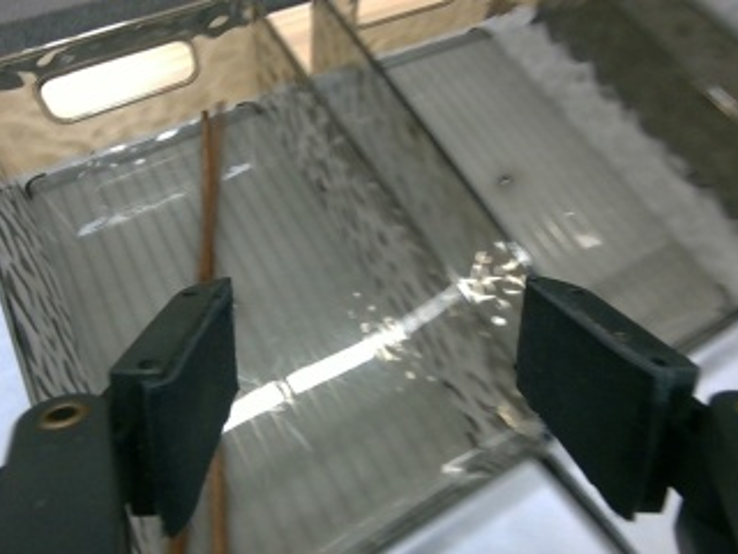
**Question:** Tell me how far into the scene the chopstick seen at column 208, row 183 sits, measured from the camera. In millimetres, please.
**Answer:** 289 mm

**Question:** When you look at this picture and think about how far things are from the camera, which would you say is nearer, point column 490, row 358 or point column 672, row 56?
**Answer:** point column 490, row 358

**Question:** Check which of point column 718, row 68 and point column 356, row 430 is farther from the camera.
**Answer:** point column 718, row 68

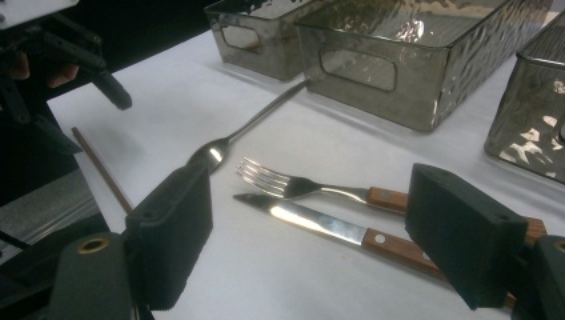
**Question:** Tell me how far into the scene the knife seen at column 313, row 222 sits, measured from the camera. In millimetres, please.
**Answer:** 202 mm

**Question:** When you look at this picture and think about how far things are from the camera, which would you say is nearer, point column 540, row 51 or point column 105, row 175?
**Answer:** point column 540, row 51

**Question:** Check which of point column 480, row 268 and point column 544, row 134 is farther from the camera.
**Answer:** point column 544, row 134

